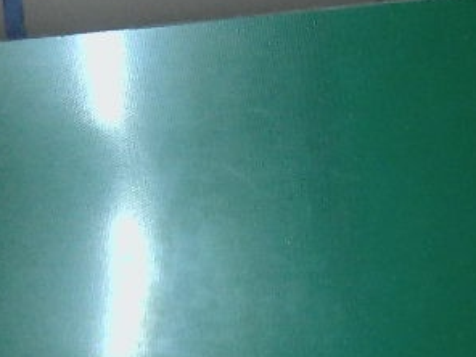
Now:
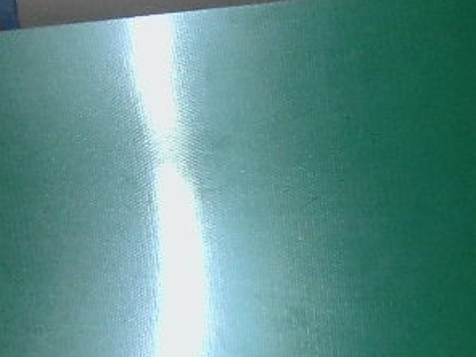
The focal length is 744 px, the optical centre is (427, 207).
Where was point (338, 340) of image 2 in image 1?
[337, 307]
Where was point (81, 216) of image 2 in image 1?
[101, 203]
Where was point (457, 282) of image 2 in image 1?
[441, 254]
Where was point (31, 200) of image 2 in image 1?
[55, 190]
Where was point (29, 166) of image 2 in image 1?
[53, 159]
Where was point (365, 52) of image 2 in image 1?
[359, 56]
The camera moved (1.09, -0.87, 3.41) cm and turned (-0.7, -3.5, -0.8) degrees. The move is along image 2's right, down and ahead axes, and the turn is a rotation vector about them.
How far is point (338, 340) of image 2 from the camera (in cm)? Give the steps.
Same point in image 1: (337, 307)
Lens distortion: small
Without the rotation = (337, 307) rotated by (0.7, 3.5, 0.8) degrees = (382, 296)
Parallax in x = 382 − 338 = 44 px
Pixels from centre = 382 − 427 = -45 px
Depth = (focal length × move right − pixels from centre × move ahead) ÷ parallax = (744 × 1.09 − (-45) × 3.41) ÷ 44 = (810.96 − (-153.45)) ÷ 44 = 964.41 ÷ 44 = 21.9 cm
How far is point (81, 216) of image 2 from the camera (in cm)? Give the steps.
Same point in image 1: (101, 203)
Lens distortion: small
Without the rotation = (101, 203) rotated by (0.7, 3.5, 0.8) degrees = (154, 190)
Parallax in x = 154 − 81 = 73 px
Pixels from centre = 154 − 427 = -273 px
Depth = (focal length × move right − pixels from centre × move ahead) ÷ parallax = (744 × 1.09 − (-273) × 3.41) ÷ 73 = (810.96 − (-930.93)) ÷ 73 = 1741.89 ÷ 73 = 23.9 cm
